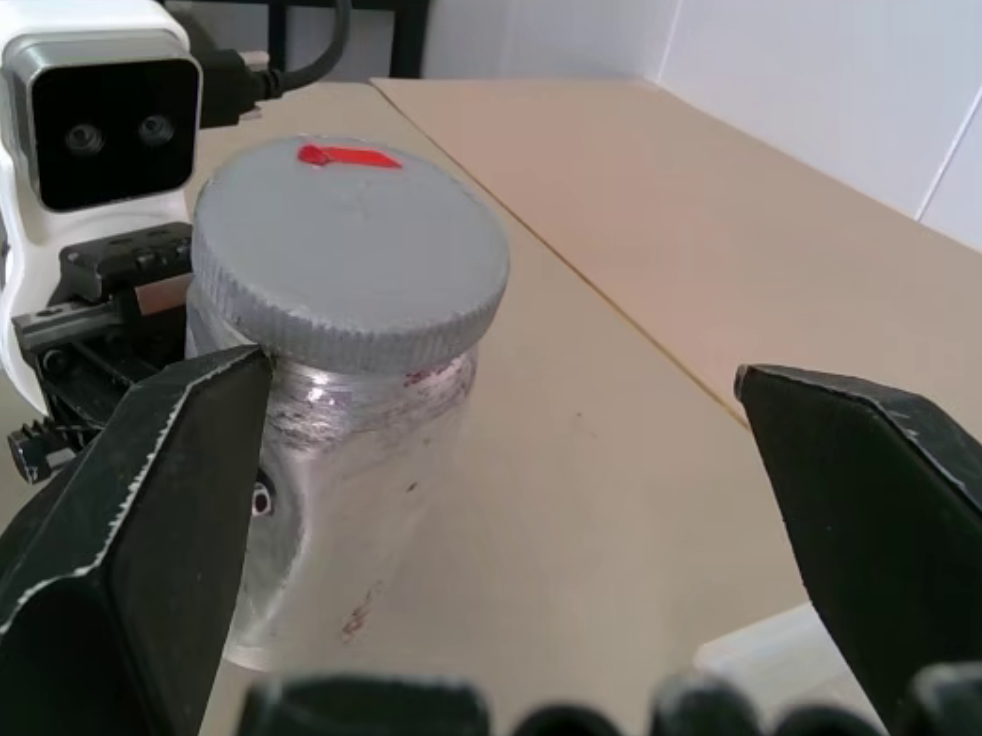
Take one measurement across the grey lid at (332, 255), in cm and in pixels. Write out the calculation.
True size ≈ 5.0 cm
Edges: (194, 255), (506, 255)
Apparent size = 506 − 194 = 312 px
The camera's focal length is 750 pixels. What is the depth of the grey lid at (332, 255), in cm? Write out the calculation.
Distance = focal length × true size / apparent size = 750 × 5.0 / 312 = 12.0 cm
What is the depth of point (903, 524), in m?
0.069
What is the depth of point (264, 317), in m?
0.105
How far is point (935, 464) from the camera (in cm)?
6.6
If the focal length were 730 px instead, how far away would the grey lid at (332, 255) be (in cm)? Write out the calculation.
Distance = focal length × true size / apparent size = 730 × 5.0 / 312 = 11.7 cm
